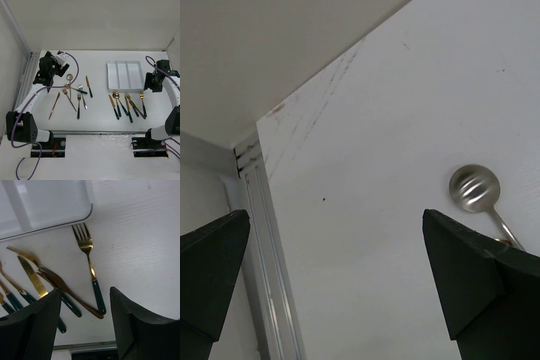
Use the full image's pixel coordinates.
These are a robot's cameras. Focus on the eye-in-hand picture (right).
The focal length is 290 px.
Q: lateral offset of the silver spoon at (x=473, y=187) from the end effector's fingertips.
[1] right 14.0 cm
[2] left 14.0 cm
1

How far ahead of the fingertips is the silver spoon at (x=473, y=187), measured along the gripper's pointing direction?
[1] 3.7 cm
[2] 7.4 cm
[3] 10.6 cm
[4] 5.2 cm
3

